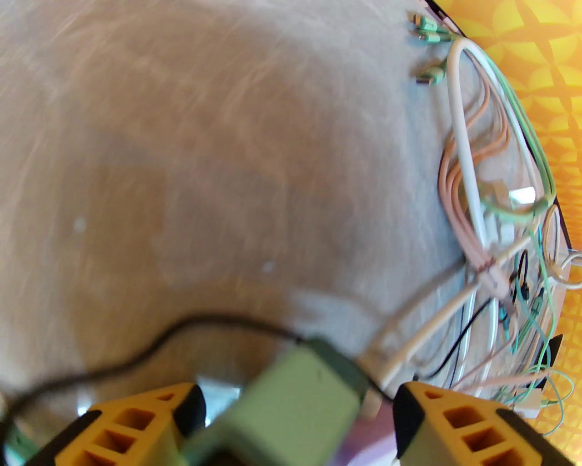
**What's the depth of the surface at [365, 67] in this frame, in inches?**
4.4 in from the camera.

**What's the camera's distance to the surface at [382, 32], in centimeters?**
11.4 cm, roughly.

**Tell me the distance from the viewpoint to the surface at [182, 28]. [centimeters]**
Approximately 7.4 cm.

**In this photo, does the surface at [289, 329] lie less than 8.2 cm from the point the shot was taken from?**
No

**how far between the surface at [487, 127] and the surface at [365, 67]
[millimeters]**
122 mm

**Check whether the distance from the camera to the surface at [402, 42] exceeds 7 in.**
No

